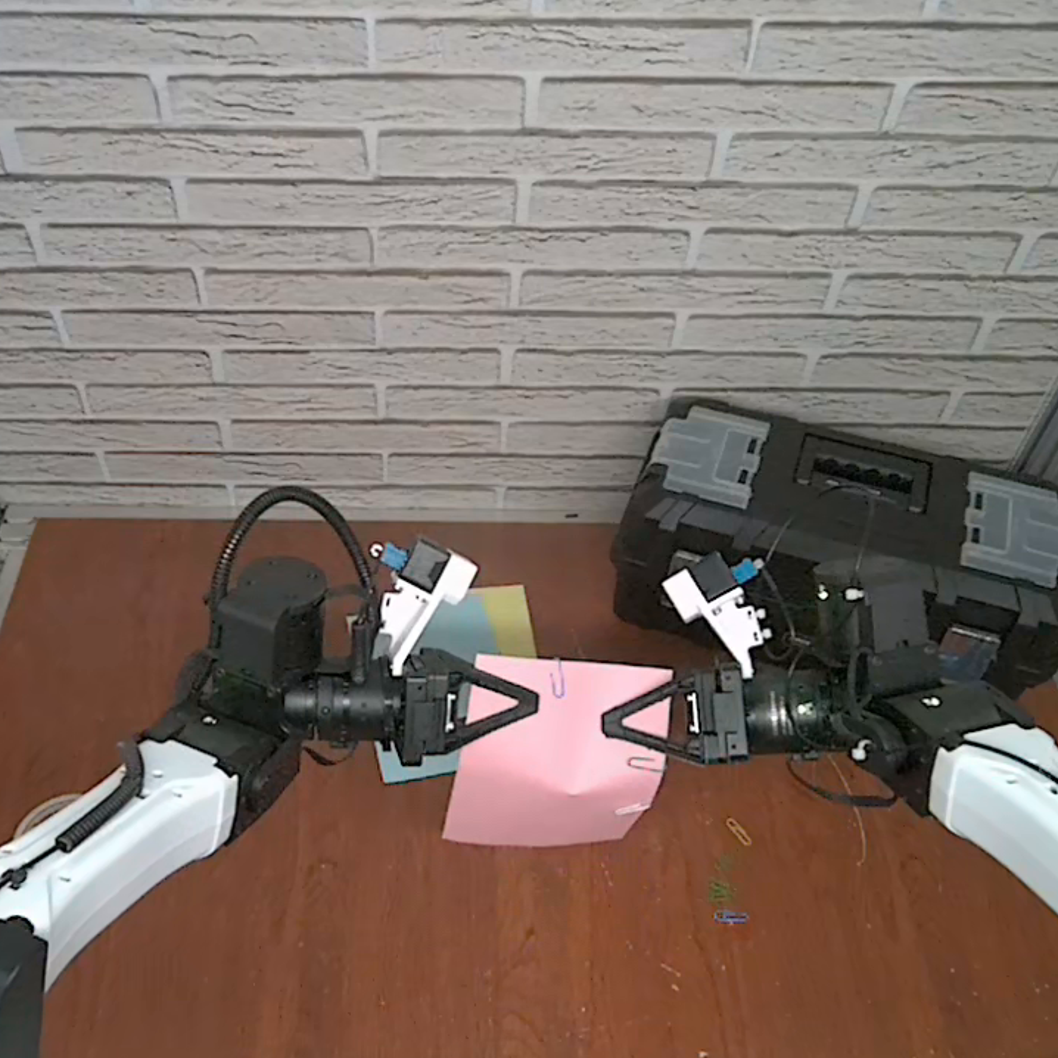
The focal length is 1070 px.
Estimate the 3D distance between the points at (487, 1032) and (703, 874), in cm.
24.3
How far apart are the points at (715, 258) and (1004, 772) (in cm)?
62.2
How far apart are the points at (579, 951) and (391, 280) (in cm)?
65.1
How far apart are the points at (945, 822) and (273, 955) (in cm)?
54.6
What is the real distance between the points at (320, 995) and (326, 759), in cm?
25.3
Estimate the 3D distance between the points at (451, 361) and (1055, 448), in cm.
66.0
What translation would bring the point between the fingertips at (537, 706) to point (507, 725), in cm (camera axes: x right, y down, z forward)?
-2.1, 1.3, 0.0
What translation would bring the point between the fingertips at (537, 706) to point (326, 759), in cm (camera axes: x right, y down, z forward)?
-14.8, 3.7, -0.2
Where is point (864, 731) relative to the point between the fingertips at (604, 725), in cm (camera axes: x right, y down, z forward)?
13.8, -0.9, -12.7
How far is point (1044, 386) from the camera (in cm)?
113.7
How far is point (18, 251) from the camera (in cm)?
101.6
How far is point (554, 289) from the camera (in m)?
1.052
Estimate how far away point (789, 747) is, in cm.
72.1
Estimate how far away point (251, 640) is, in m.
0.650
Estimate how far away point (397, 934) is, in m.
0.915
